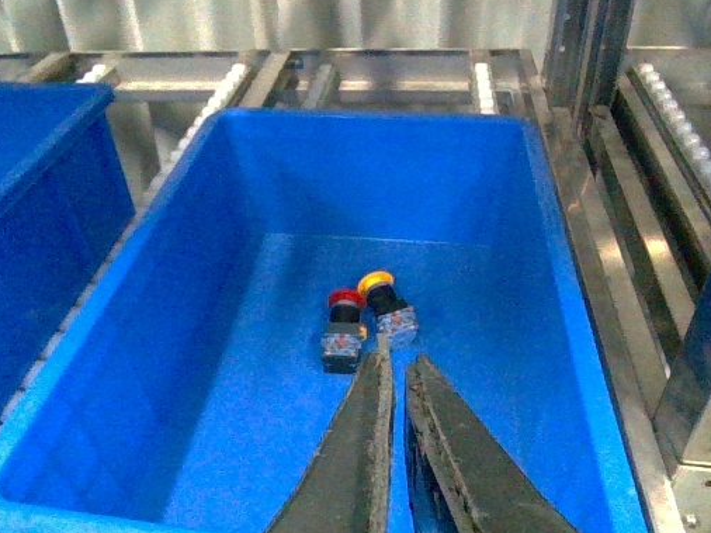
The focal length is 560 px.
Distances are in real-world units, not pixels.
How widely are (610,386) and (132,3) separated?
1201 millimetres

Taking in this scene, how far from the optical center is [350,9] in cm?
112.7

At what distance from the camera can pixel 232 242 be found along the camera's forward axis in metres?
0.65

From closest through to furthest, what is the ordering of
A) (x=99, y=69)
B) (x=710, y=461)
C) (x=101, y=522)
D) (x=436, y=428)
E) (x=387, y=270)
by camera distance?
(x=436, y=428) → (x=101, y=522) → (x=710, y=461) → (x=387, y=270) → (x=99, y=69)

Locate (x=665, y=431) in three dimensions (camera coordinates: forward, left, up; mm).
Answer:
(431, -237, -126)

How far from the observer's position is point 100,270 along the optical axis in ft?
2.16

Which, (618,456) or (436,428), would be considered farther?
(618,456)

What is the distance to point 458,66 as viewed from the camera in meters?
1.09

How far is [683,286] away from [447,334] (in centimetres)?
28.6

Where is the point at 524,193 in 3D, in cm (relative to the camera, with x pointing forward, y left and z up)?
(53.2, -16.1, 7.0)

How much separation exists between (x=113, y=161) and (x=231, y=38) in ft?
2.09

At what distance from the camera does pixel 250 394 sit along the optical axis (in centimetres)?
51.7

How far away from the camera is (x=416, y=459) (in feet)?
0.28

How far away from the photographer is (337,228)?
68.7 cm

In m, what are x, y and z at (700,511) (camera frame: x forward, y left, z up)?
(0.421, -0.257, -0.182)

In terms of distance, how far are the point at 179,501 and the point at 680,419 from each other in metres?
0.38

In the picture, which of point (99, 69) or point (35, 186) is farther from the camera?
point (99, 69)

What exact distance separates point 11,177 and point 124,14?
0.86m

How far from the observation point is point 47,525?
0.903ft

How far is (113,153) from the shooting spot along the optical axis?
0.68 metres

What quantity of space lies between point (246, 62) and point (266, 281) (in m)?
0.67

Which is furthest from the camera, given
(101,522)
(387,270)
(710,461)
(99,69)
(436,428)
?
(99,69)
